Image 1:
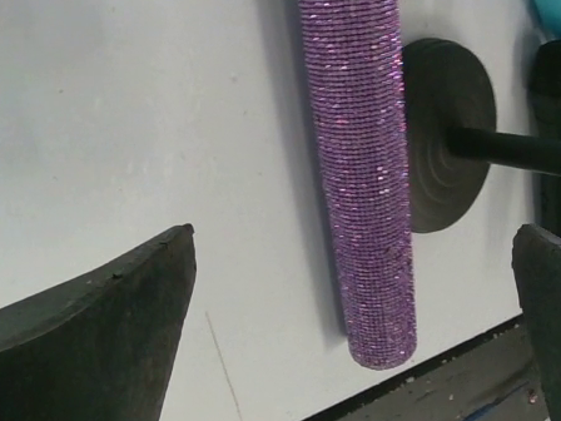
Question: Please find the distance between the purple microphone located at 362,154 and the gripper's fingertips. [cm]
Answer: 8.7 cm

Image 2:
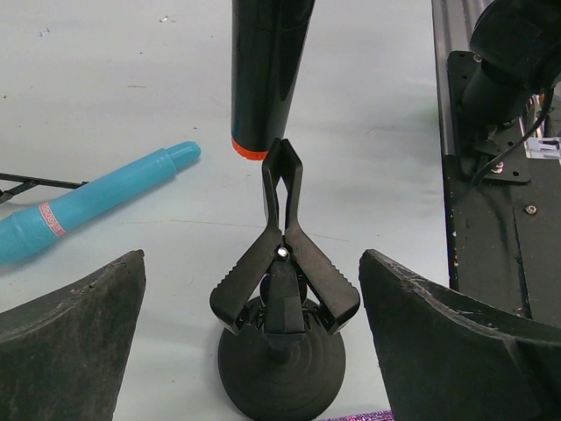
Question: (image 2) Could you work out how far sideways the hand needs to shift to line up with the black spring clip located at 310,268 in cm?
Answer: right: 2.1 cm

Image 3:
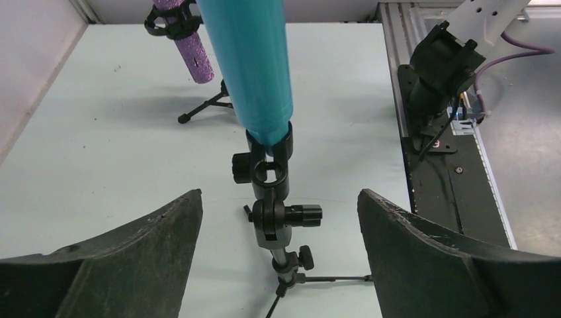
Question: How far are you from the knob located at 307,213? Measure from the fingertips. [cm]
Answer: 1.9 cm

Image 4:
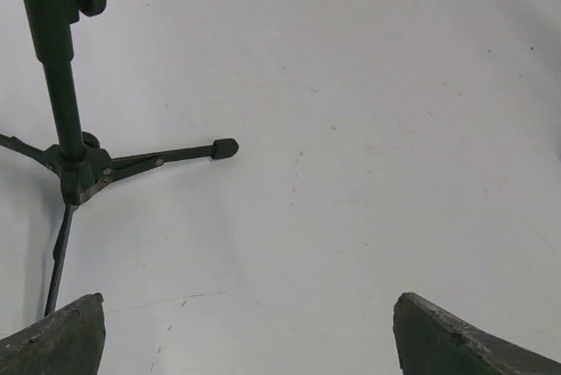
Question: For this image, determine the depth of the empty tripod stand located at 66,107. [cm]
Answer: 27.4 cm

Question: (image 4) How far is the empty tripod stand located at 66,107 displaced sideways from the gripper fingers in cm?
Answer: left: 10.3 cm

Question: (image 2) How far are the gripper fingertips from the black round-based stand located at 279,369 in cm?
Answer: 19.4 cm

